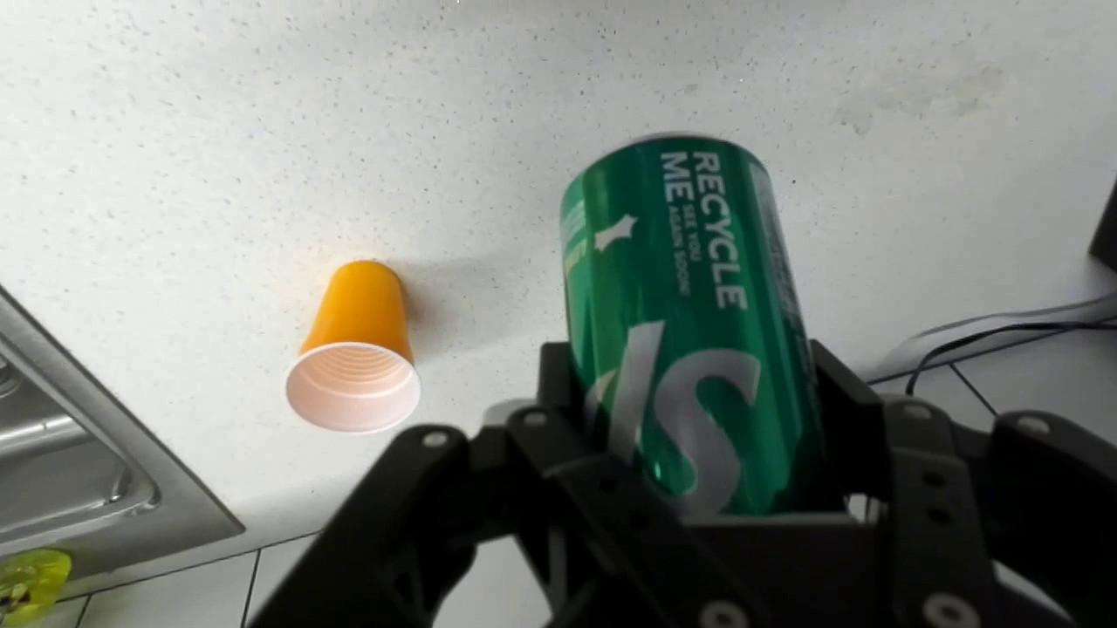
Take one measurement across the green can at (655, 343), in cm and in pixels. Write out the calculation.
Real span: about 5.1 cm
Endpoints: (574, 361), (799, 312)
Span in pixels = sqrt((799 - 574)^2 + (361 - 312)^2) = 230 px
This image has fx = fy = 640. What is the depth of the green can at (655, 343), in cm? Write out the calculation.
Distance = focal length * real span / span in pixels = 640 * 5.1 / 230 = 14.2 cm
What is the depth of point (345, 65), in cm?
41.8
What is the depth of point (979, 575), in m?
0.07
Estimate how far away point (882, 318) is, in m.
0.65
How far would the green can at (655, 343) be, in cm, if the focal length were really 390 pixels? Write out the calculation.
Distance = focal length * real span / span in pixels = 390 * 5.1 / 230 = 8.6 cm
